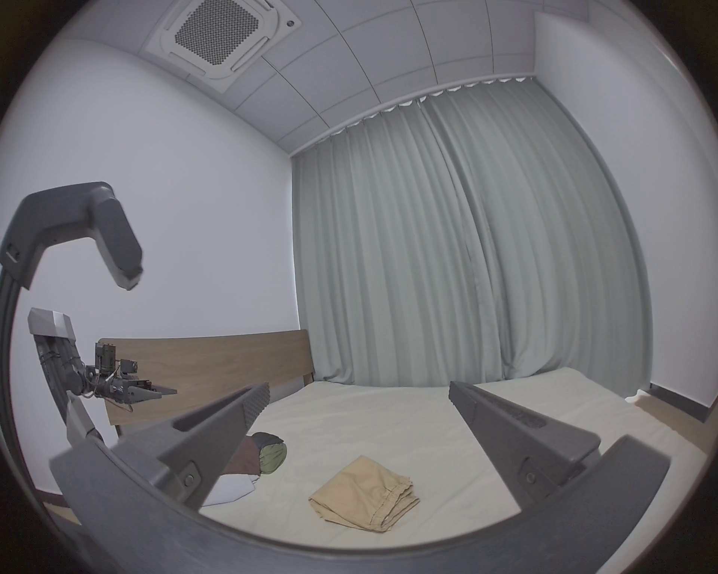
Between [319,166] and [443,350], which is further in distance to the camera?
[319,166]

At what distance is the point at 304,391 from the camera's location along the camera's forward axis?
4.453ft

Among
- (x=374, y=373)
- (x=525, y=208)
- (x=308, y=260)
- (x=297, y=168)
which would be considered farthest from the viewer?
(x=297, y=168)

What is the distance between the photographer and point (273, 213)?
1677mm

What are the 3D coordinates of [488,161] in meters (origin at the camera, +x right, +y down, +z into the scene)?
(0.955, -0.923, 1.094)

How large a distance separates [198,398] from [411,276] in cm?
154.2

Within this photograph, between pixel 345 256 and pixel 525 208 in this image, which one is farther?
pixel 345 256

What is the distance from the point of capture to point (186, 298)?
0.916 meters

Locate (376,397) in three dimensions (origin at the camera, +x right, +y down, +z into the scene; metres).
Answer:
(0.115, 0.719, 1.166)

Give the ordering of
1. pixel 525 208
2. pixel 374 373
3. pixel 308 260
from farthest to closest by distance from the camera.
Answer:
pixel 308 260 → pixel 374 373 → pixel 525 208

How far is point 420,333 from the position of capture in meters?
1.310

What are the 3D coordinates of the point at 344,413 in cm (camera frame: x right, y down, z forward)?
(-7.5, 70.1, 96.8)

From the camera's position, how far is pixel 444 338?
123.6cm

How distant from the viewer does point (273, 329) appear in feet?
4.831

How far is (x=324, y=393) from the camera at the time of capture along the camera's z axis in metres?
1.297

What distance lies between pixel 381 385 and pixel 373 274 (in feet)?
2.826

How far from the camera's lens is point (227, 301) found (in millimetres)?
1169

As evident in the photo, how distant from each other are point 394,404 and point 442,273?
902mm

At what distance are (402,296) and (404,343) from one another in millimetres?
340

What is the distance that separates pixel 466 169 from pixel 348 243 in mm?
1099

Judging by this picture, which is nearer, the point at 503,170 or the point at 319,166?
the point at 503,170

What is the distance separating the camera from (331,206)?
171.8cm

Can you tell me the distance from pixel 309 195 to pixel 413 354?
1.741 metres
